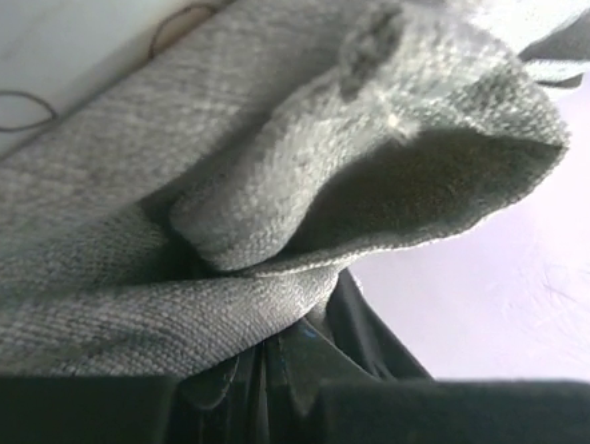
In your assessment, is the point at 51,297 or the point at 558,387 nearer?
the point at 558,387

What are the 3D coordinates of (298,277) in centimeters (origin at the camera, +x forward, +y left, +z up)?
(9.2, 0.0, -1.0)

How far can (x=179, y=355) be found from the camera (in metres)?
0.08

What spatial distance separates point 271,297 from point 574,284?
59.0 cm

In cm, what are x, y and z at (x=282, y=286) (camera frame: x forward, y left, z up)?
(9.0, 0.2, -1.1)

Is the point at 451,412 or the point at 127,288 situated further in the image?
the point at 127,288

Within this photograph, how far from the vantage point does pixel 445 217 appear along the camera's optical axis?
86mm

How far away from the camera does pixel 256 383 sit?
0.255ft

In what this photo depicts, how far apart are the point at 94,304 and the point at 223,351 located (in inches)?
0.98

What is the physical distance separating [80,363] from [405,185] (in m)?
0.06

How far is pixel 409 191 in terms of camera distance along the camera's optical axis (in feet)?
0.29

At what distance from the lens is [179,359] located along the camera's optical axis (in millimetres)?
77

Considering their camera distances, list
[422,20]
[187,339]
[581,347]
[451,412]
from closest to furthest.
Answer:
[451,412] < [422,20] < [187,339] < [581,347]

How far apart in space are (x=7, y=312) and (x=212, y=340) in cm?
3.1

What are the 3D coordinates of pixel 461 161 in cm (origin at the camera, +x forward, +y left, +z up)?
(8.1, -2.5, 0.9)

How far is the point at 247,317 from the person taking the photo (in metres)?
0.08

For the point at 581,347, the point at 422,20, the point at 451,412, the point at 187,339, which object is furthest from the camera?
the point at 581,347

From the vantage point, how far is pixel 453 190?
84mm

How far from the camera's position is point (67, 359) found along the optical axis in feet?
0.22

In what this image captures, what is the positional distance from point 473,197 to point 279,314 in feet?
0.12

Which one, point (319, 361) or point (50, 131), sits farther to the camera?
point (319, 361)

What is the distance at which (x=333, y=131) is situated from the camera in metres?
0.06
